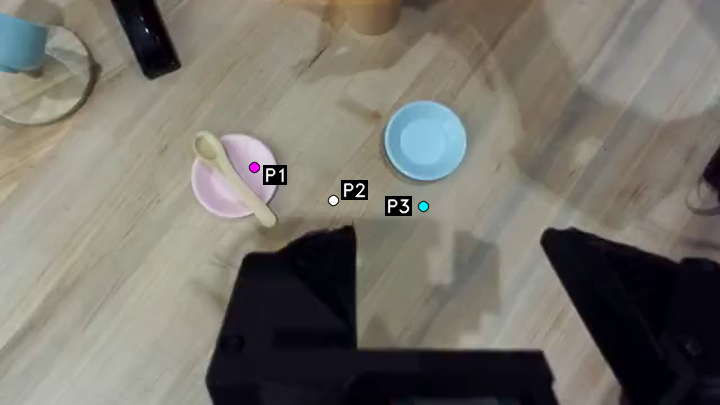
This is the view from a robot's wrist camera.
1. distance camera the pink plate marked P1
Approximately 38.7 cm
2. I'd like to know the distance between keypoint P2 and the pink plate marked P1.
Approximately 8.1 cm
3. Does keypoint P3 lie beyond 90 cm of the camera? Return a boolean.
False
